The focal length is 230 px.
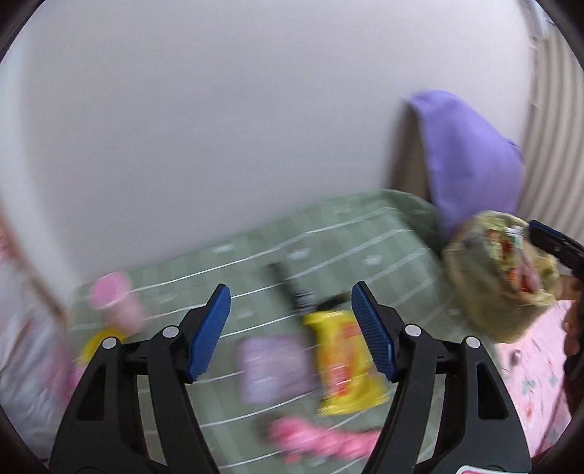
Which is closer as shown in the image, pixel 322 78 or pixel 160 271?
pixel 322 78

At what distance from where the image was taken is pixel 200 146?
0.243 meters

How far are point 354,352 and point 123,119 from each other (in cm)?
37.3

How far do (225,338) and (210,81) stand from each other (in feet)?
0.965

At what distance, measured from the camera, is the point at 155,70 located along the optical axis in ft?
0.530

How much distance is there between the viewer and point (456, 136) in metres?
0.306

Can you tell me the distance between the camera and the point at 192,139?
234 mm

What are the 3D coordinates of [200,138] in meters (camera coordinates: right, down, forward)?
(-0.106, -0.116, 0.238)

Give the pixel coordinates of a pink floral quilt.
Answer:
(537,379)

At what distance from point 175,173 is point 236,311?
188mm

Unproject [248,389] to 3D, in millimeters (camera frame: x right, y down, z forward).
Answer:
(-43, 159, 191)

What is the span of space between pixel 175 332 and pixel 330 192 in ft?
1.119

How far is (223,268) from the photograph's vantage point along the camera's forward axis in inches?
11.83

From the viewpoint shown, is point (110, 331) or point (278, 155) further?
point (278, 155)

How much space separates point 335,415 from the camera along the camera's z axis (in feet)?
0.568

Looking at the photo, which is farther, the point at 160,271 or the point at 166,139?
the point at 160,271

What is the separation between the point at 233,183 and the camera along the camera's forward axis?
0.294 m

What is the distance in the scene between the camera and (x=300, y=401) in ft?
0.609
